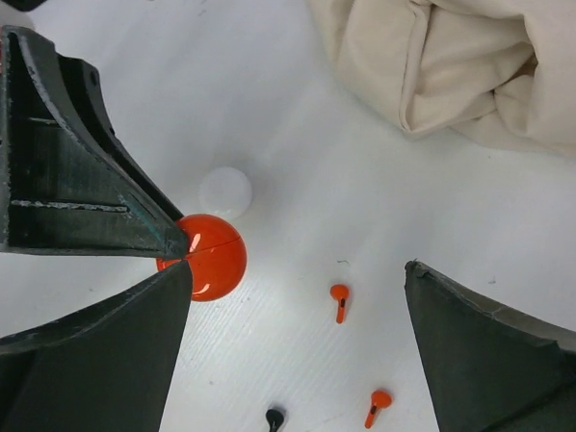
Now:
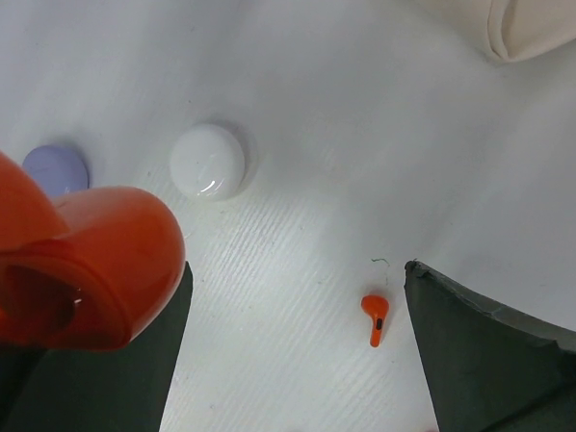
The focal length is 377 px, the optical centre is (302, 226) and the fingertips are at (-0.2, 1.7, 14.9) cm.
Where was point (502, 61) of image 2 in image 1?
[407, 132]
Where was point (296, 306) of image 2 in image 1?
[282, 296]
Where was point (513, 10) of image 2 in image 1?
[413, 105]
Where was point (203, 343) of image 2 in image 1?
[208, 329]
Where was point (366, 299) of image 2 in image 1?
[333, 288]
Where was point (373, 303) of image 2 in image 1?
[339, 290]
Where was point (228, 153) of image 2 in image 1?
[242, 187]
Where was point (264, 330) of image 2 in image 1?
[257, 316]
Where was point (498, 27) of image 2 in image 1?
[403, 113]
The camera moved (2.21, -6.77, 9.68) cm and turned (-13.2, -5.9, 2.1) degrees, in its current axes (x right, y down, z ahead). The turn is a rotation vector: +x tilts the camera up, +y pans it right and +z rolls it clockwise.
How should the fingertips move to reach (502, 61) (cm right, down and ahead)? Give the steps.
In image 1: (407, 132)
Lens distortion: small
With the camera's turn undone = (407, 132) rotated by (13.2, 5.9, -2.1) degrees = (457, 21)
Disparity in x = 457 - 502 = -45 px
Pixels from centre = 457 - 302 = 155 px
Depth = (focal length * move right - pixels from centre * move ahead) / disparity = (377 * 2.21 - 155 * 9.68) / (-45) = (833.17 - 1500.4) / (-45) = -667.23 / (-45) = 14.8 cm
Right of the camera = (x - centre x) * depth / focal length = (502 - 302) * 14.8 / 377 = 7.9 cm
Down from the camera = (y - centre y) * depth / focal length = (61 - 226) * 14.8 / 377 = -6.5 cm
From the fingertips = (right, down, depth) - fingertips = (7.9, -6.5, 14.8) - (-0.2, 1.7, 14.9) = (8.1, -8.2, -0.1) cm
Between the fingers? no
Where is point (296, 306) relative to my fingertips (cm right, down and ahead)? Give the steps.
In image 1: (282, 296)
Lens distortion: small
With the camera's turn undone = (282, 296) rotated by (13.2, 5.9, -2.1) degrees = (322, 208)
Disparity in y = 208 - 306 = -98 px
Pixels from centre = 208 - 226 = -18 px
Depth = (focal length * move down - pixels from centre * move ahead) / disparity = (377 * (-6.77) - (-18) * 9.68) / (-98) = (-2552.29 - (-174.24)) / (-98) = -2378.05 / (-98) = 24.3 cm
Right of the camera = (x - centre x) * depth / focal length = (296 - 302) * 24.3 / 377 = -0.4 cm
Down from the camera = (y - centre y) * depth / focal length = (306 - 226) * 24.3 / 377 = 5.2 cm
From the fingertips = (right, down, depth) - fingertips = (-0.4, 5.2, 24.3) - (-0.2, 1.7, 14.9) = (-0.2, 3.5, 9.4) cm
Between the fingers? no
